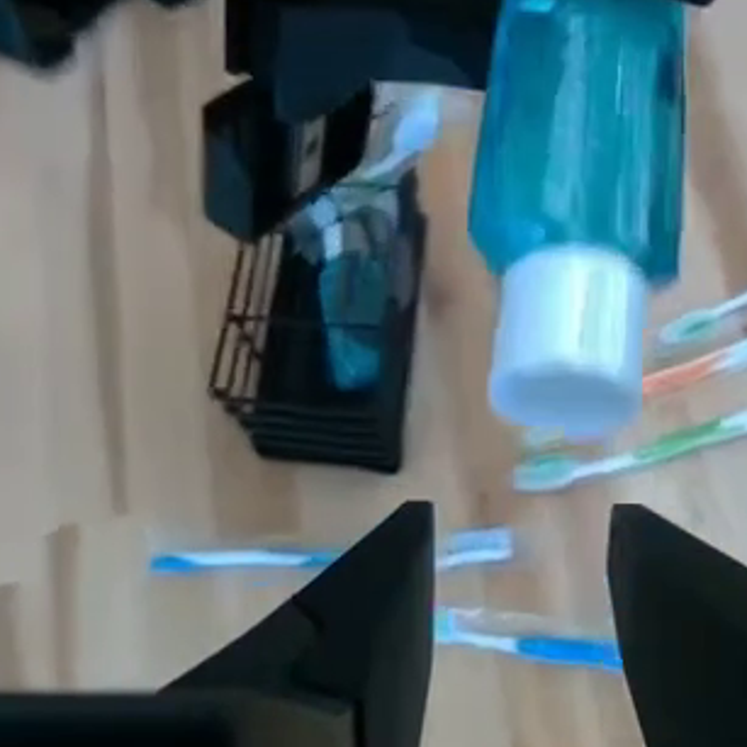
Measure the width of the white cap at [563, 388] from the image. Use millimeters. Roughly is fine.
20 mm
